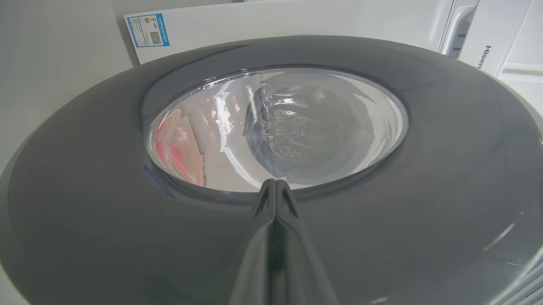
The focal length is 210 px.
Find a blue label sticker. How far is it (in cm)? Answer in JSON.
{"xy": [148, 29], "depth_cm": 47.0}
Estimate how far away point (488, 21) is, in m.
0.30
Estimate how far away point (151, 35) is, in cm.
47.6
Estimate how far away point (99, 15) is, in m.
0.44
